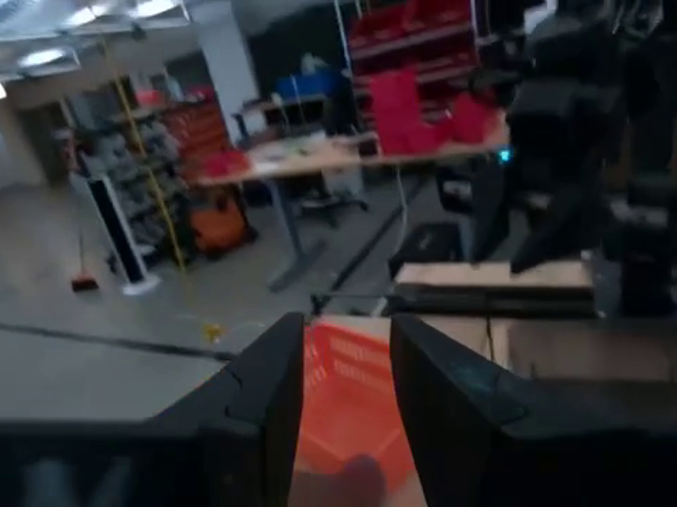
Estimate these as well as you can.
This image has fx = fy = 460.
Along the camera's viewing axis, the point at (198, 247) is 3.86m out.
Between the point at (133, 73) and the point at (576, 78), the one more in the foreground is the point at (576, 78).
The point at (109, 417) appears at a camera distance of 2.10m.
Looking through the camera, the point at (409, 224) is about 3.55m away.
Ranking the point at (326, 179) and the point at (336, 47) by depth, the farther comes out as the point at (336, 47).
